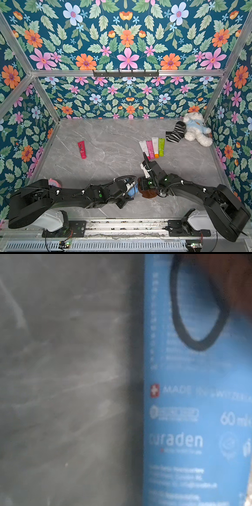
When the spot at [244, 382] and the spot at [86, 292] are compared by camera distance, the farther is the spot at [86, 292].
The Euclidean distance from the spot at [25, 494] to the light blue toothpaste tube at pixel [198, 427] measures 5.9 cm.
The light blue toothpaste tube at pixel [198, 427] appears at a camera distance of 8.0 cm.
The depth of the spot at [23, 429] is 10.5 cm.
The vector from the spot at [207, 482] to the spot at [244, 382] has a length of 2.9 cm.
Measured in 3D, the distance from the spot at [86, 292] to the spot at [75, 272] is 0.8 cm.
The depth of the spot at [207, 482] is 7.8 cm.
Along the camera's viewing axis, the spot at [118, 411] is 10.3 cm out.
